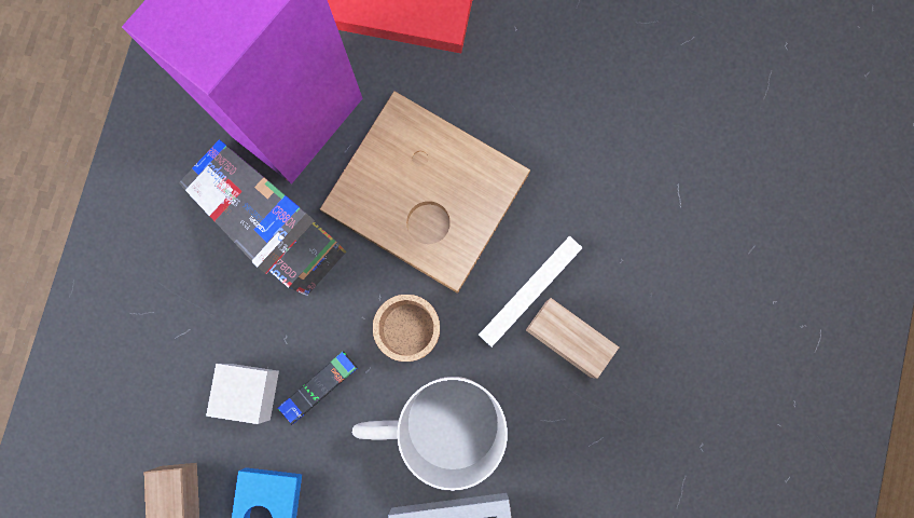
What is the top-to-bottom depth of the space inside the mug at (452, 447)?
93 mm
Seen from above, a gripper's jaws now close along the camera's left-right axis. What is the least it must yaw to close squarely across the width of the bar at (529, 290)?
43 deg
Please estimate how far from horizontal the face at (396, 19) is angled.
0 deg
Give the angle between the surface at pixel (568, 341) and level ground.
0 deg
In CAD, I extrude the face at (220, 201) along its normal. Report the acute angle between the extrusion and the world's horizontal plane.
49 deg
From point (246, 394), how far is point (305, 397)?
52 mm
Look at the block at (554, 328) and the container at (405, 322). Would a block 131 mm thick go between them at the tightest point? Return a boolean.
false
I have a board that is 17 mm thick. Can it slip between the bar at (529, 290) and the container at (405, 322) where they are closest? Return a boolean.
true
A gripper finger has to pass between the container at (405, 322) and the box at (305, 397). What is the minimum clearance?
28 mm
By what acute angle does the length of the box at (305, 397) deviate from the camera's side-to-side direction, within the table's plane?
41 deg
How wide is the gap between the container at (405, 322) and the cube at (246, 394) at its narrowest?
89 mm
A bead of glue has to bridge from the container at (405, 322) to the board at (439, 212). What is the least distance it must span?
21 mm
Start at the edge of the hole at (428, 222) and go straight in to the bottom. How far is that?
15 mm
